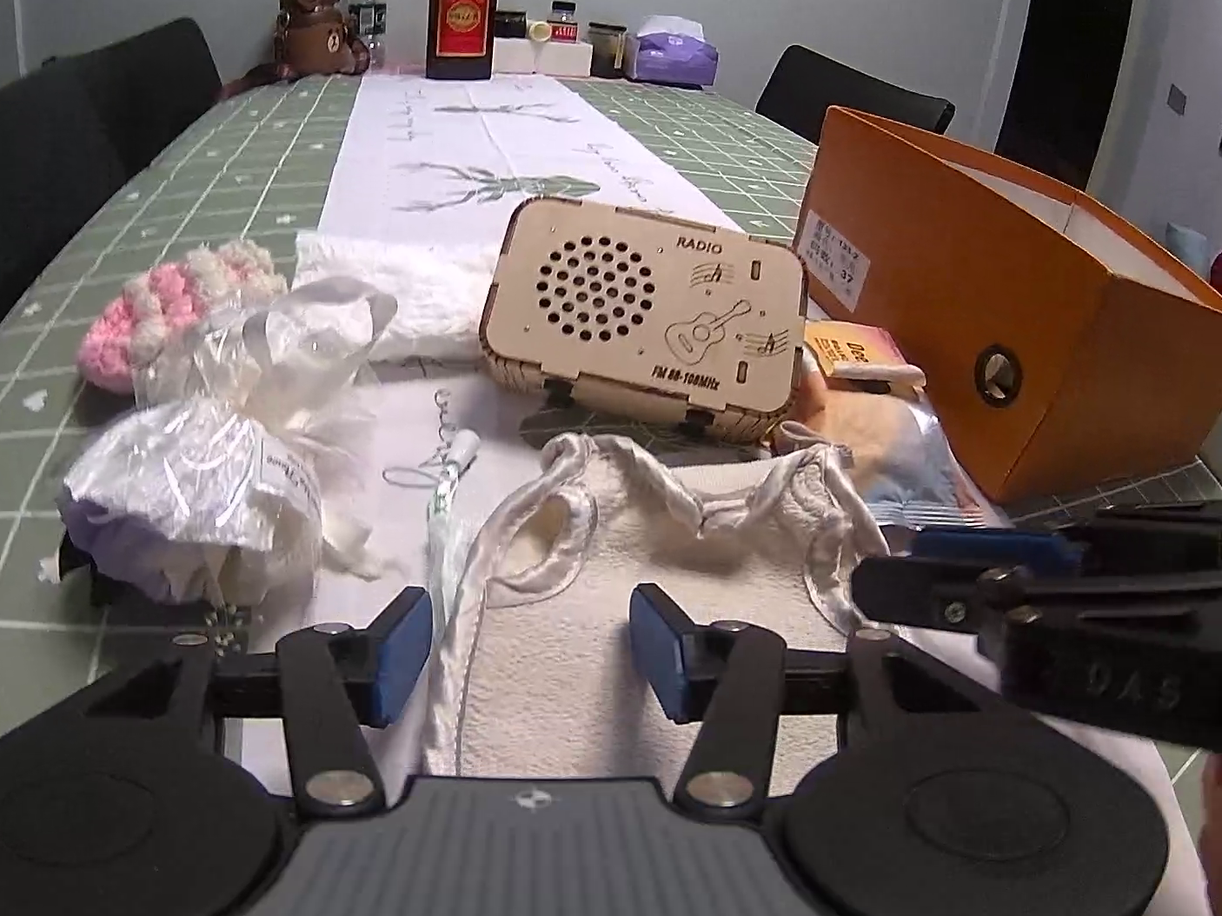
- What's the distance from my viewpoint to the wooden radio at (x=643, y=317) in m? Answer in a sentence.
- The depth at the wooden radio at (x=643, y=317) is 0.222 meters.
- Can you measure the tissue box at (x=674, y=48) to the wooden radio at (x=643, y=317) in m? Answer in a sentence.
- The distance from the tissue box at (x=674, y=48) to the wooden radio at (x=643, y=317) is 0.970 meters.
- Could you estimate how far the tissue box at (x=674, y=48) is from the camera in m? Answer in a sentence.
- The distance from the camera to the tissue box at (x=674, y=48) is 0.935 meters.
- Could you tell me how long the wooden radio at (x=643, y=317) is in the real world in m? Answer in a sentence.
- Based on the photo, the length of the wooden radio at (x=643, y=317) is estimated at 0.113 meters.
